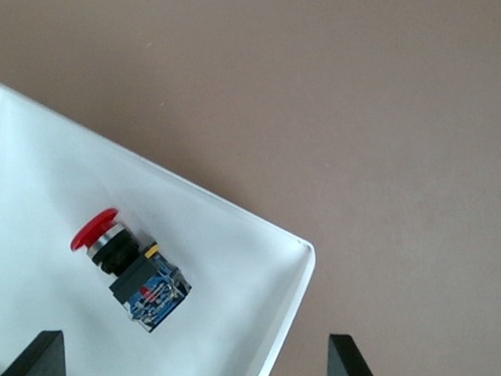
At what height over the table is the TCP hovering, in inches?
approx. 10.8in
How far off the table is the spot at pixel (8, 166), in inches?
approx. 5.6in
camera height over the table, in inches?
approx. 17.2in
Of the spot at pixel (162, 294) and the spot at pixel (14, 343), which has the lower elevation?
the spot at pixel (14, 343)
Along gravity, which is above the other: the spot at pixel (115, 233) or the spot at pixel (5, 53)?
the spot at pixel (115, 233)
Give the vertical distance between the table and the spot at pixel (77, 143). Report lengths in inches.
approx. 5.6in
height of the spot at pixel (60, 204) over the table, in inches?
approx. 5.5in
